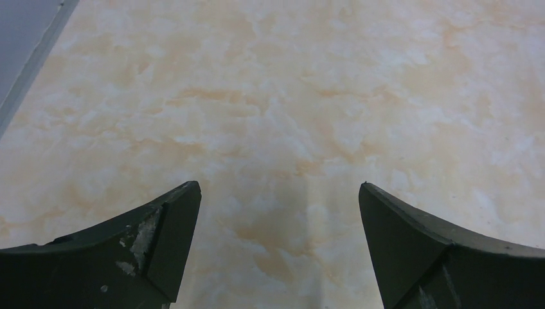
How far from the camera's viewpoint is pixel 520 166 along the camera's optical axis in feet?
0.73

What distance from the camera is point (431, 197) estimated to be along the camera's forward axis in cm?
20.6

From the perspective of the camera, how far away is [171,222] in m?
0.11

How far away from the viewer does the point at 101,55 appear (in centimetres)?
24.0

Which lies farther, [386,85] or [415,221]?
[386,85]

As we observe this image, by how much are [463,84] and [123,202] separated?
301 mm

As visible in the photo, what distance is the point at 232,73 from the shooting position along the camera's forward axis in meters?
0.24

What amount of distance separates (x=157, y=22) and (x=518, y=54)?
353 mm

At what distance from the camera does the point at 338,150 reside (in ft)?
0.71

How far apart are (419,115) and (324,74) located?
0.291ft

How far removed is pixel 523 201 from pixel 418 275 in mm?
191

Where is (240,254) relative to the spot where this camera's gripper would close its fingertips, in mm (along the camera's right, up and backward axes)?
(-24, -46, -33)

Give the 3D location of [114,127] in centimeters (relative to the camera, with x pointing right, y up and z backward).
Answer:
(-12.6, 2.1, -21.3)

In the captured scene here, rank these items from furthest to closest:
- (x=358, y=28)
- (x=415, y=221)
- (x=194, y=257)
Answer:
1. (x=358, y=28)
2. (x=194, y=257)
3. (x=415, y=221)

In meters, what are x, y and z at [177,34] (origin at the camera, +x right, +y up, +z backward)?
(-0.092, 0.111, -0.255)

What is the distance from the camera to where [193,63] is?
0.24 meters

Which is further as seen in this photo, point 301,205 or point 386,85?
point 386,85

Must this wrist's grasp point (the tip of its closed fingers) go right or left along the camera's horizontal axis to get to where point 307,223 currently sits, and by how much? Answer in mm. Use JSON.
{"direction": "right", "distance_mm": 21}

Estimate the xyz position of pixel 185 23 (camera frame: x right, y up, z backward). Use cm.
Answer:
(-8.7, 12.4, -26.1)

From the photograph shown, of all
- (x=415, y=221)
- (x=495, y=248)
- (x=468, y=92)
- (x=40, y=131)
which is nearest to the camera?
(x=495, y=248)

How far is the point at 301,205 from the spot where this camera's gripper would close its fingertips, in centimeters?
5.4

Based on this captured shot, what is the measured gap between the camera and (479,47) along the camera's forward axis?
0.892 ft

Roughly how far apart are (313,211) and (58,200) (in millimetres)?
177

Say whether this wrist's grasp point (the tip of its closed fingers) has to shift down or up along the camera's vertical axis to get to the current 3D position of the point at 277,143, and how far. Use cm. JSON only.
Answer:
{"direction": "up", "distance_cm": 2.8}

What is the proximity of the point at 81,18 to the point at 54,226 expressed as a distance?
19.3cm

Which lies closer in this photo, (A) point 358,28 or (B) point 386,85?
(B) point 386,85

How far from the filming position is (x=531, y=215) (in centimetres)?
20.5
